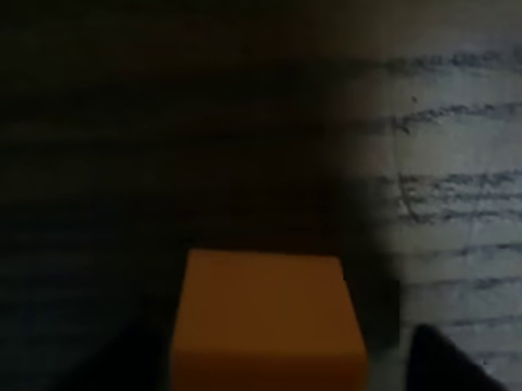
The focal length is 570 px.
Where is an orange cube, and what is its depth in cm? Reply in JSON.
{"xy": [270, 360], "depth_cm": 7.3}
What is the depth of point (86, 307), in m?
0.098
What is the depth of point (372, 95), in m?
0.089
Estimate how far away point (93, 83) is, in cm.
8.6
